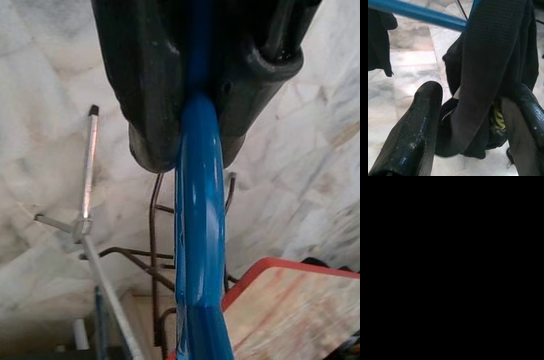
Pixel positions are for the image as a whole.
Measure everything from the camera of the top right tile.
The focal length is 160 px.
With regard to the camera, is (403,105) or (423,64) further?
(423,64)

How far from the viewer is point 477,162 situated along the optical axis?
0.730m

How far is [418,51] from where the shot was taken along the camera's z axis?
3.501ft

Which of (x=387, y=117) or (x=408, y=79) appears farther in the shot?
(x=408, y=79)

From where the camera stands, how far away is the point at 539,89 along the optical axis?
91.7cm

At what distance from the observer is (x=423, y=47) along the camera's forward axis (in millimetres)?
1086

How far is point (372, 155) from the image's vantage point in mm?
746

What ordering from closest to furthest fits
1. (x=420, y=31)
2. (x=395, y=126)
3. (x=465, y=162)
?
1. (x=395, y=126)
2. (x=465, y=162)
3. (x=420, y=31)

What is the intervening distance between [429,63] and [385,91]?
0.318 m

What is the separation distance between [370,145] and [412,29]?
2.715 ft

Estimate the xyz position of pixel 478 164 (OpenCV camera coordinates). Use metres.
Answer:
(0.106, 0.354, 0.726)

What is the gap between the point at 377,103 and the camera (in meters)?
0.881

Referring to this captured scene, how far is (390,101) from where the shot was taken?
0.888 meters

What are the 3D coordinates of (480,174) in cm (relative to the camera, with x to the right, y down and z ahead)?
(11.1, 38.8, 70.4)

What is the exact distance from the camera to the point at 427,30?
117.4 centimetres

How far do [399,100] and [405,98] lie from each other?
3.8cm

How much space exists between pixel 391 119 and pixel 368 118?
0.123m
